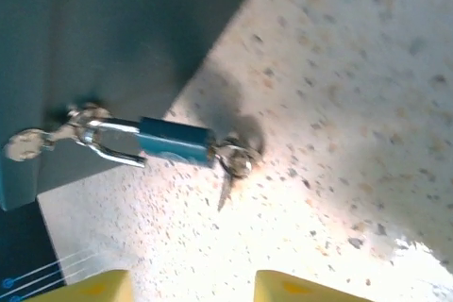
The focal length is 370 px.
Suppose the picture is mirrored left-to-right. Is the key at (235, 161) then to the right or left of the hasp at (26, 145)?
left

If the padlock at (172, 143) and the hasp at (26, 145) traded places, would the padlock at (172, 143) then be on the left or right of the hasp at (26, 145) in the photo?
left

